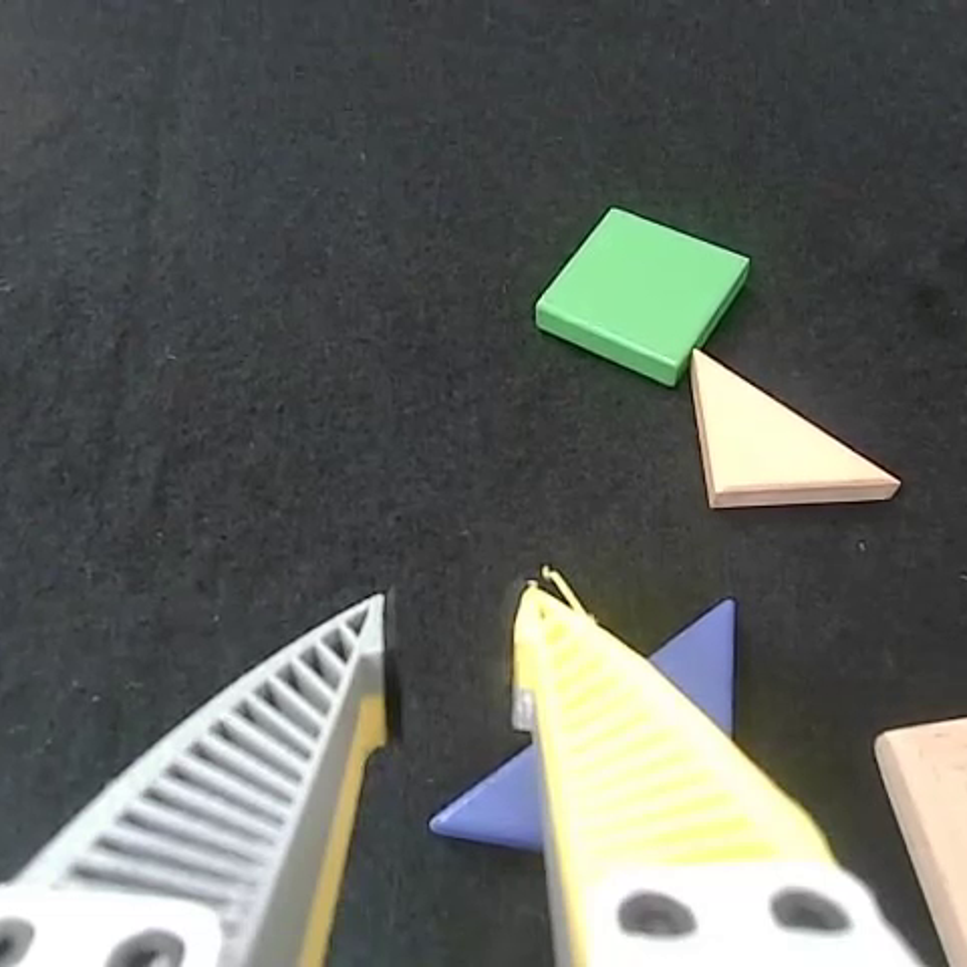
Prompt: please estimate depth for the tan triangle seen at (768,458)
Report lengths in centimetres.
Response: The depth is 17.9 cm.

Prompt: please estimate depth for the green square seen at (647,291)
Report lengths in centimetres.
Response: The depth is 20.2 cm.

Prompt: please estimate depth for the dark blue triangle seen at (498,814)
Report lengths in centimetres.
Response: The depth is 15.3 cm.

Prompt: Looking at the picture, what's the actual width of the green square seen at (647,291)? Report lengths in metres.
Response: Around 0.035 m, I'd say.

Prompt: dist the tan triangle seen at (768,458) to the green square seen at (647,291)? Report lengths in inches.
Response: approx 1.9 in

